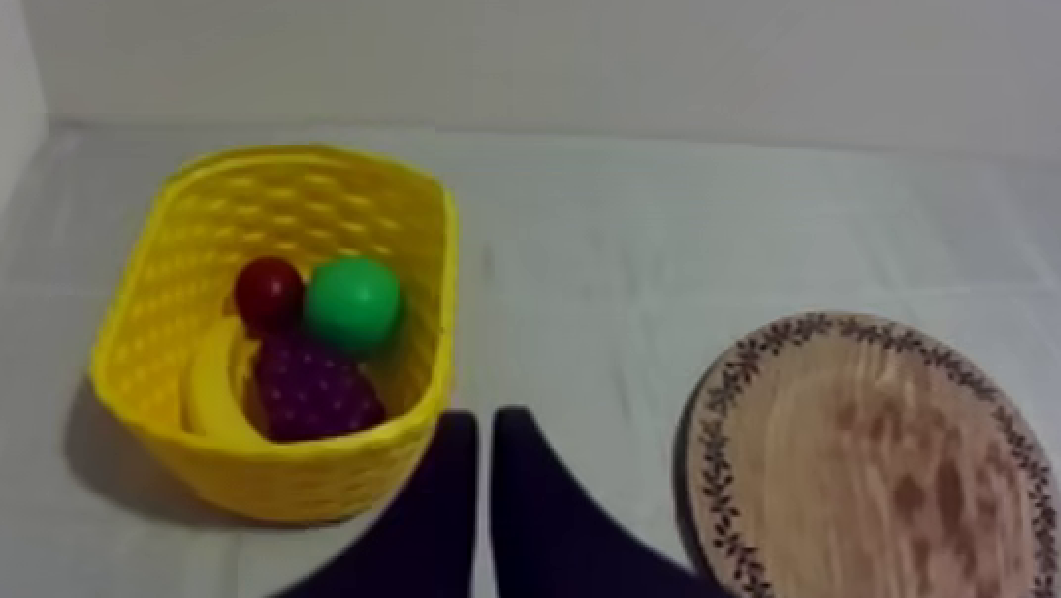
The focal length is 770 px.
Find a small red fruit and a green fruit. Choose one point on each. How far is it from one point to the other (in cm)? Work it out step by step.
Small red fruit: at (270, 288), depth ≈ 48.0 cm
Green fruit: at (353, 298), depth ≈ 46.6 cm
Offset across the image ≈ 5.7 cm
Depth offset = 48.0 − 46.6 = 1.4 cm
Straight-line distance = √(offset across the image² + depth offset²) = √(5.7² + 1.4²) = 5.9 cm
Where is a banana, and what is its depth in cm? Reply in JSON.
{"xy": [214, 373], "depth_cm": 44.7}
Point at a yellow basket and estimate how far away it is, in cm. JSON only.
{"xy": [307, 204], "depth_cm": 51.3}
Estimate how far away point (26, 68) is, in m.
0.607
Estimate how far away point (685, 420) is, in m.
0.497
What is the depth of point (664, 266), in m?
0.608
